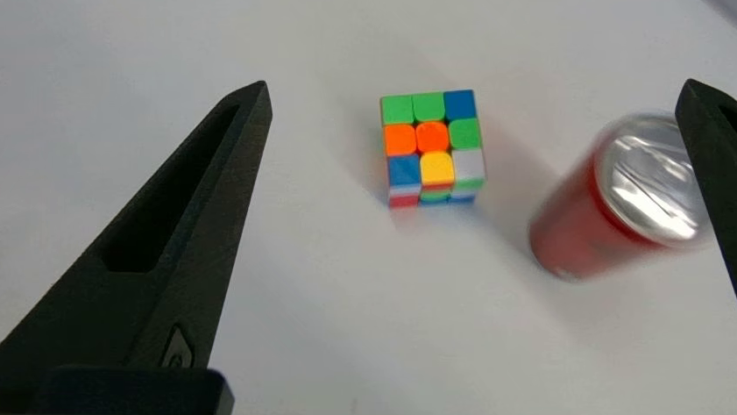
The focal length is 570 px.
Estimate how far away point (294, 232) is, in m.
0.38
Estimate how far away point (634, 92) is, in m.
0.46
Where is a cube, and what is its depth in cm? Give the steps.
Pixel: (431, 124)
Edges: (384, 153), (481, 144)
Span in the image = √((481 − 384)² + (153 − 144)²) = 97 px
Real span ≈ 6.0 cm
Depth = focal length × real span / span in the image = 570 × 6.0 / 97 = 35.3 cm
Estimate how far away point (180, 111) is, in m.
0.40
